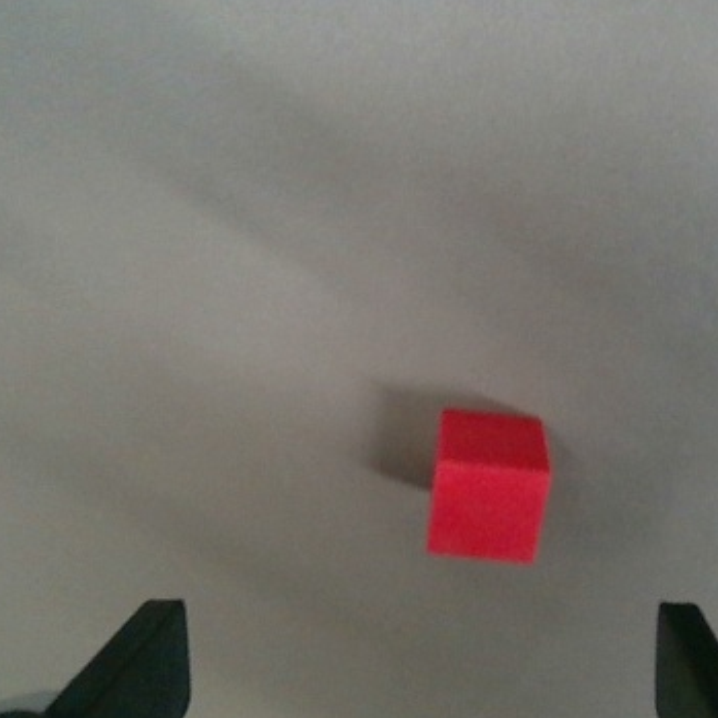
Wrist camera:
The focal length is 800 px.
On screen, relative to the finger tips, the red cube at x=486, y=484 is higher.
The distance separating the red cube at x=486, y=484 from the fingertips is 3.0 in.
